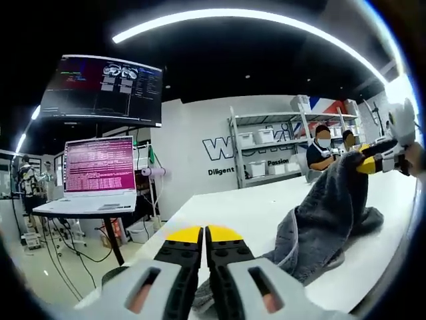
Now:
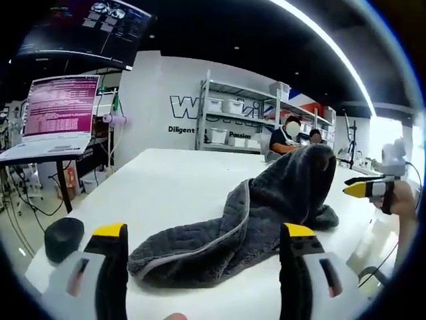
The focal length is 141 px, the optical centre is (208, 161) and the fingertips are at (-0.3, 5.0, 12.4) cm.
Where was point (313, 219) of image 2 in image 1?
[360, 225]
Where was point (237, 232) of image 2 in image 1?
[289, 259]
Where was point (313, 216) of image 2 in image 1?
[359, 222]
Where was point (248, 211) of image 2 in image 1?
[297, 238]
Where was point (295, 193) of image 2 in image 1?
[338, 206]
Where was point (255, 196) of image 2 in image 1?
[302, 222]
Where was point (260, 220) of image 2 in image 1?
[309, 243]
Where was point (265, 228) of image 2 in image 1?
[314, 249]
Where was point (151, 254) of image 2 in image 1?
[211, 292]
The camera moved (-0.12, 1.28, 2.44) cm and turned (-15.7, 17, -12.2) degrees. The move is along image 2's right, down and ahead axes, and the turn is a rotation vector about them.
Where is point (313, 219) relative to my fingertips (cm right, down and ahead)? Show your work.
Match in image 1: (360, 225)
Lens distortion: too large to triangulate
Depth by eye ≈ 22.4 cm
Right of the camera ≈ 23.0 cm
Down from the camera ≈ 12.8 cm
From the fingertips = (right, down, depth) - fingertips = (23.0, 12.8, 22.4) - (-0.3, 5.0, 12.4) = (23.3, 7.8, 10.0) cm
Between the fingers? no
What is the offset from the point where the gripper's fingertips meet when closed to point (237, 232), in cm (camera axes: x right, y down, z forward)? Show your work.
Match in image 1: (289, 259)
Lens distortion: too large to triangulate
Depth by eye ≈ 15.2 cm
Right of the camera ≈ 3.5 cm
Down from the camera ≈ 8.6 cm
From the fingertips = (right, down, depth) - fingertips = (3.5, 8.6, 15.2) - (-0.3, 5.0, 12.4) = (3.8, 3.6, 2.8) cm
Between the fingers? no
